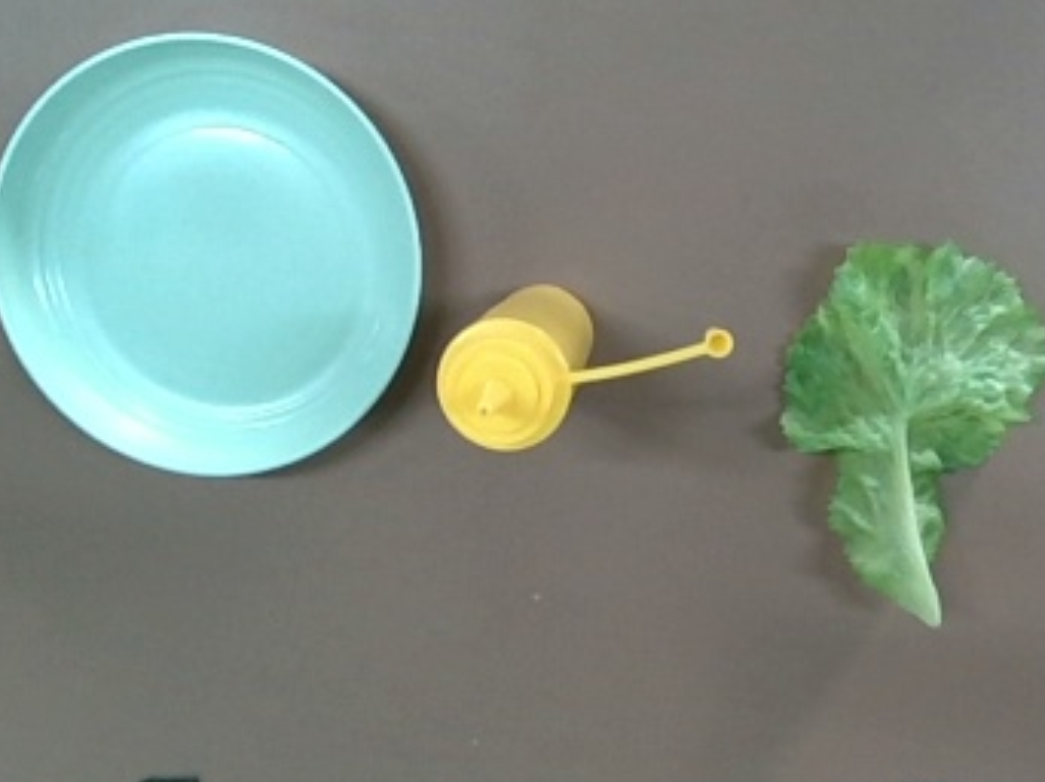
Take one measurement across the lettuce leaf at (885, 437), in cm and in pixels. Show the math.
Physical size ≈ 14.3 cm
Edges: (840, 539), (967, 255)
Size in the image = sqrt((967 - 840)^2 + (539 - 255)^2) = 311 px
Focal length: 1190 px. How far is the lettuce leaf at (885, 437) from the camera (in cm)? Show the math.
Distance = focal length * physical size / size in the image = 1190 * 14.3 / 311 = 54.7 cm
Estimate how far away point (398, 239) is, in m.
0.534
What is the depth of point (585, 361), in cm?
50.4
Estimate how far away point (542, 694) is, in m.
0.590
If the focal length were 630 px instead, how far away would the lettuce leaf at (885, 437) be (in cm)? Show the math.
Distance = focal length * physical size / size in the image = 630 * 14.3 / 311 = 29.0 cm
